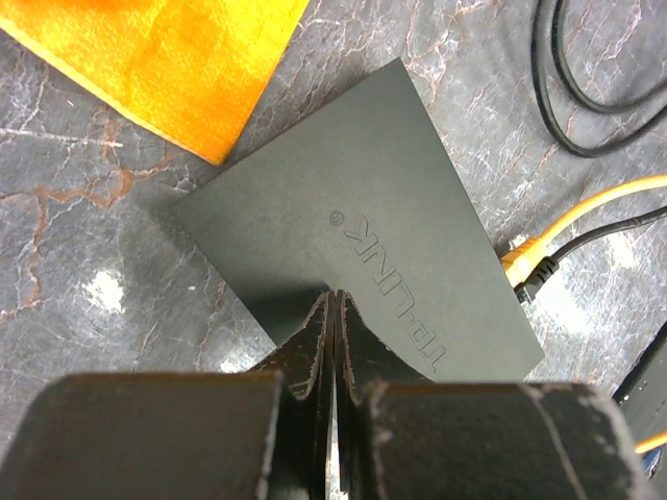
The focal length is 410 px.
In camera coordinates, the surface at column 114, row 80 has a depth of 131mm.
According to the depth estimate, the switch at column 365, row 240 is 156mm from the camera.
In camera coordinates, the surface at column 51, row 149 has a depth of 134mm.
